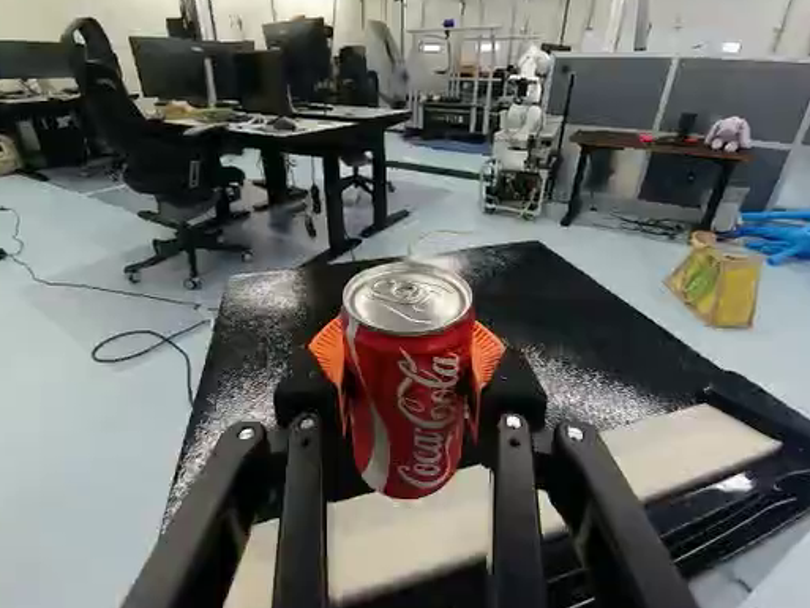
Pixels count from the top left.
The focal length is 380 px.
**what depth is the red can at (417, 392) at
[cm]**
15.4

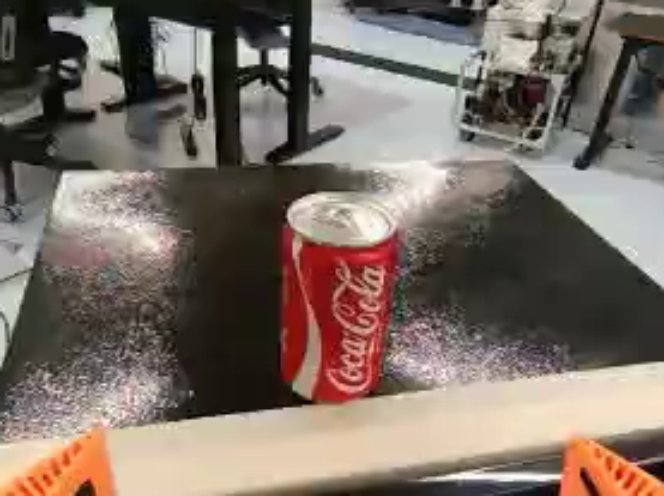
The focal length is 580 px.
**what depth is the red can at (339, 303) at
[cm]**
28.0

